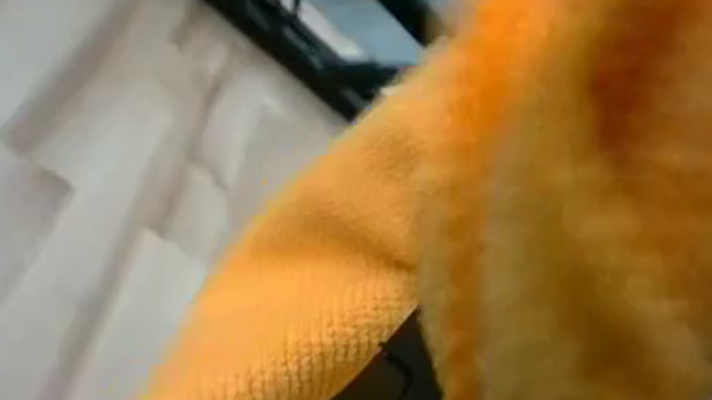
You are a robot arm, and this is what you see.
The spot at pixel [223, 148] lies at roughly 457 mm from the camera.
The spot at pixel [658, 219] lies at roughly 60 mm from the camera.
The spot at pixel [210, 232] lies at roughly 398 mm from the camera.
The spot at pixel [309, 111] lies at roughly 584 mm from the camera.
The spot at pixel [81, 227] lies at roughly 332 mm from the camera.
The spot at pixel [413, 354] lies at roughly 74 mm from the camera.
